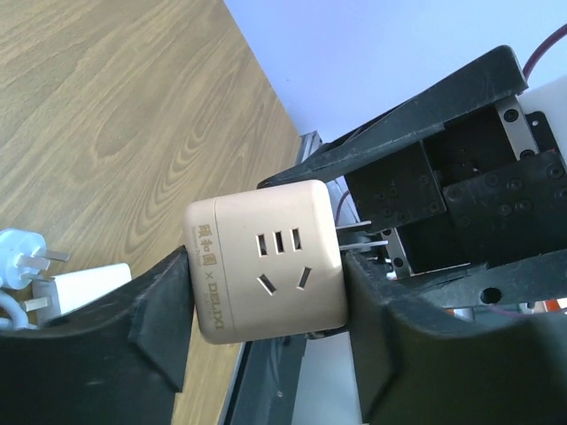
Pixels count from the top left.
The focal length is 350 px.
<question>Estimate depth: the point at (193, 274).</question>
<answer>roughly 12.8cm</answer>
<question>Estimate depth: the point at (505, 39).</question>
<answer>roughly 52.7cm</answer>
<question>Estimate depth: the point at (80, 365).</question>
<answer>roughly 6.2cm</answer>
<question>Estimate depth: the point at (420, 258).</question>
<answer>roughly 18.4cm</answer>
